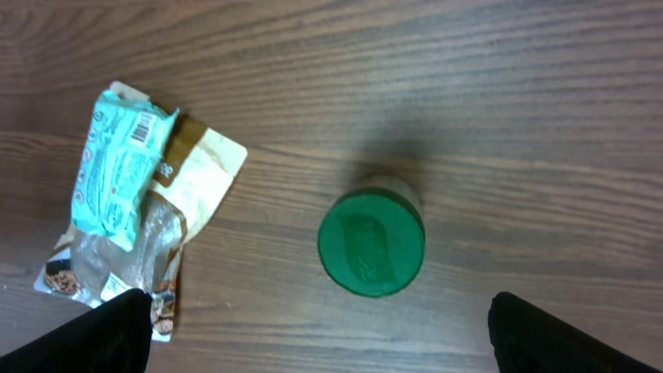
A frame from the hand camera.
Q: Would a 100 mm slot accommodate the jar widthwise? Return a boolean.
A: True
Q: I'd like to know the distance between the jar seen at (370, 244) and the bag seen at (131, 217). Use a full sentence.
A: Between the jar and the bag, the distance is 209 mm.
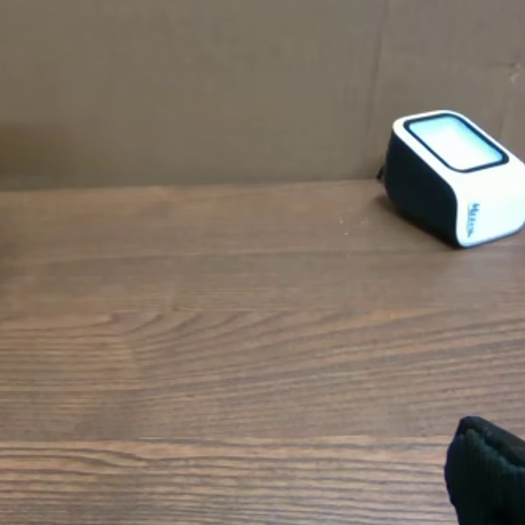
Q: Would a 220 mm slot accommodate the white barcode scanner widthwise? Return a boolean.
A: True
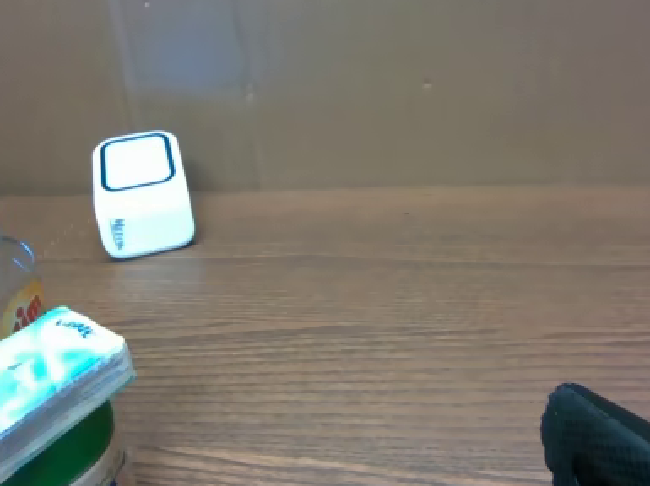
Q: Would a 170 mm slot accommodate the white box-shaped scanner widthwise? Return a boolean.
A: True
